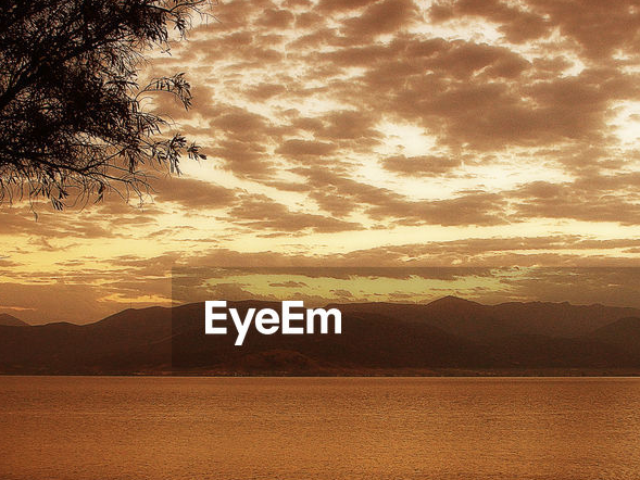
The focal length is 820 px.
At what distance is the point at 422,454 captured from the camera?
49865 mm

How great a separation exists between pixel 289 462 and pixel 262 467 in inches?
117

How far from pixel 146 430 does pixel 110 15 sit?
64058 millimetres

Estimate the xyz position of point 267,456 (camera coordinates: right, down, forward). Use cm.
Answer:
(-315, 1327, 4940)

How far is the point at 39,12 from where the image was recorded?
1128 cm

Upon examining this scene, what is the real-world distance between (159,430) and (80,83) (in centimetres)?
6350

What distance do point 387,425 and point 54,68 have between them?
68.8m

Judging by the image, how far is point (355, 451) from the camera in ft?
172

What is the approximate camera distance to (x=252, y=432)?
6831cm

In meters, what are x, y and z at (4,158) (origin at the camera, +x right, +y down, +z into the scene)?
(-3.98, -1.01, 10.89)

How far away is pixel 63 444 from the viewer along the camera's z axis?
58579 mm

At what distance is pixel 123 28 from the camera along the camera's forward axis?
38.0 feet

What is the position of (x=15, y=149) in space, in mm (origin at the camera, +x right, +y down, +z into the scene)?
(-3828, -1117, 10861)

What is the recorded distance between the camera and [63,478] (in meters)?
40.0

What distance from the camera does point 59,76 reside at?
11.1 m

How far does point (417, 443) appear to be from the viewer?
57137mm
